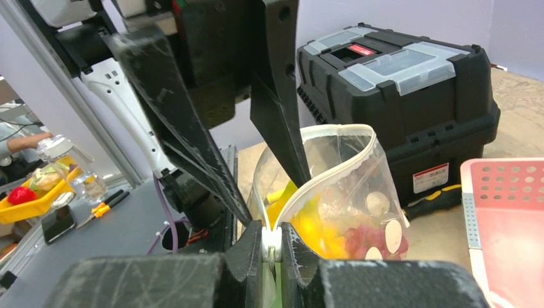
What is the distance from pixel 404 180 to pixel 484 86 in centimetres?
15.4

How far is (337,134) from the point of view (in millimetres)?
215

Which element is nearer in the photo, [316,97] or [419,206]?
[419,206]

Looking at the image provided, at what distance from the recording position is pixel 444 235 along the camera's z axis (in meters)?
0.379

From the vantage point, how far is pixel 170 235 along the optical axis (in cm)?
55.6

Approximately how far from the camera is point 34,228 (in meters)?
0.776

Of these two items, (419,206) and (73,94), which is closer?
(419,206)

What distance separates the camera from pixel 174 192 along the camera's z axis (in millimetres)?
454

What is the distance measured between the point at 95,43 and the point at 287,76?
1.290 ft

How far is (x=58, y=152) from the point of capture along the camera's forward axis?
0.703 m

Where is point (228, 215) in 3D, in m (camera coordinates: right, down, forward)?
(-0.095, 0.114, 0.549)

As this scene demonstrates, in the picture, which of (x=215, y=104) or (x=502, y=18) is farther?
(x=502, y=18)

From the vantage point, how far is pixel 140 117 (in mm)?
441

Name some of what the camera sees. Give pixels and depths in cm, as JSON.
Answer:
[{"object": "red plate", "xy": [359, 49], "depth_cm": 50.1}]

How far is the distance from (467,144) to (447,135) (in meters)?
0.034

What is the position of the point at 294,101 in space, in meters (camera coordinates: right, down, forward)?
(0.011, -0.034, 0.169)

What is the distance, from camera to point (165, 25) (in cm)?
12.9

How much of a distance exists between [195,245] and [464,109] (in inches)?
18.68
